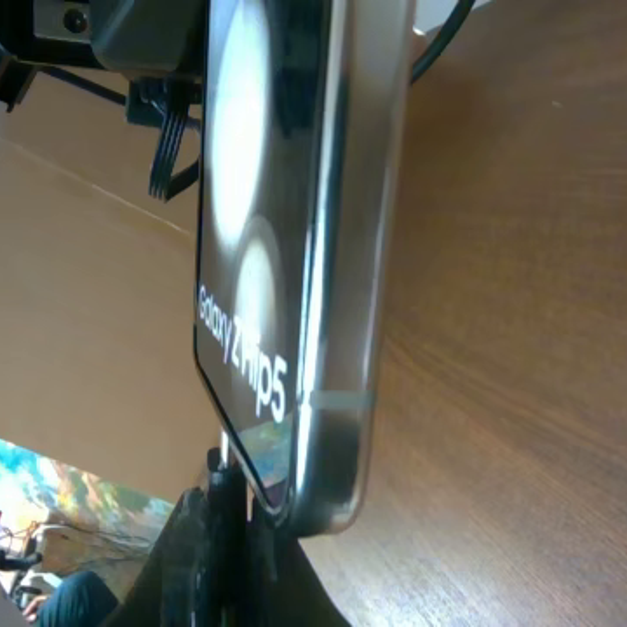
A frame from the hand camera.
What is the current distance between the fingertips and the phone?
71mm in a straight line.
